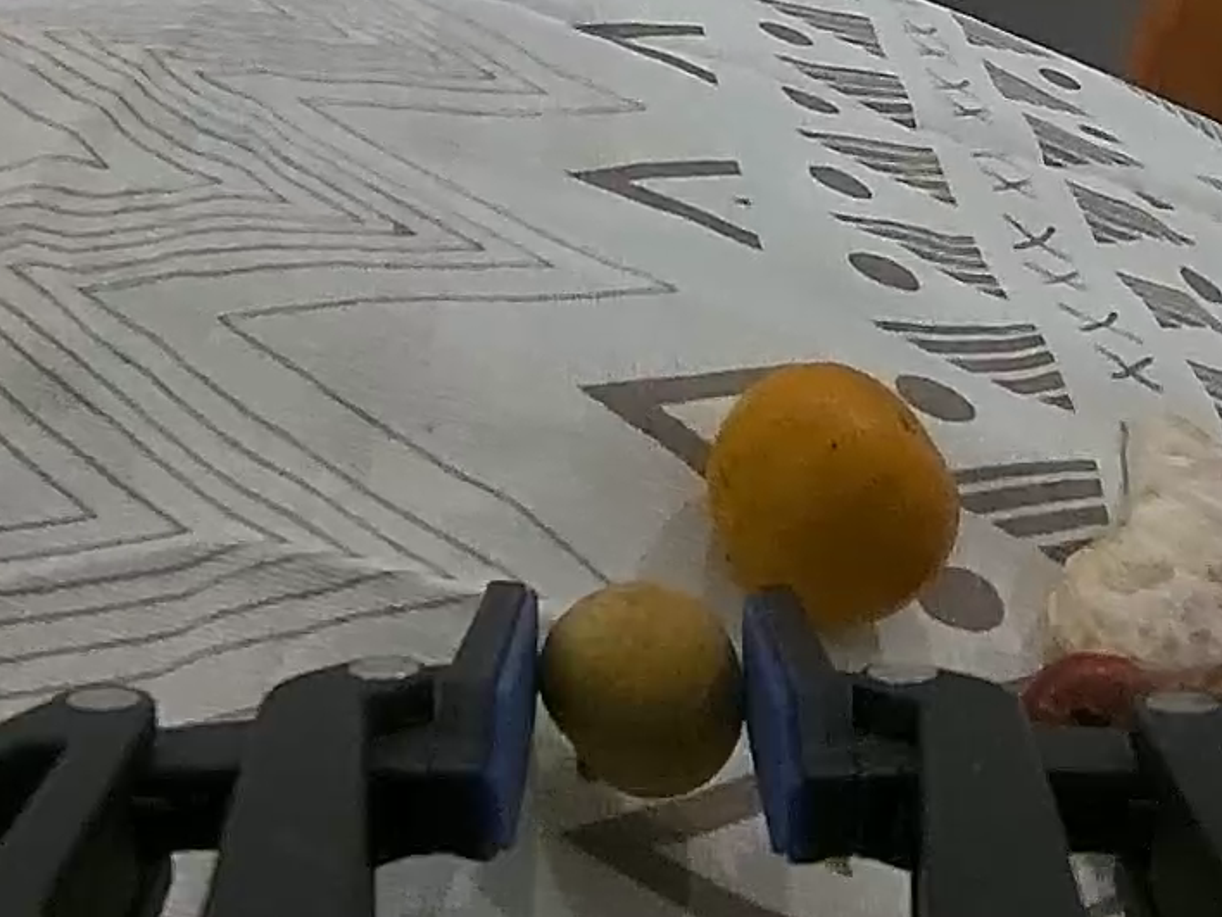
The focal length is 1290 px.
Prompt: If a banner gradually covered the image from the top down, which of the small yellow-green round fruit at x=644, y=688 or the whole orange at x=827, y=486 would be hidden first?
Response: the whole orange

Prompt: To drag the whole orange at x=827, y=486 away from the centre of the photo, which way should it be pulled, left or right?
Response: right

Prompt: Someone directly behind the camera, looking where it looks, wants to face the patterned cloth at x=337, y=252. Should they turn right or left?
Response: left

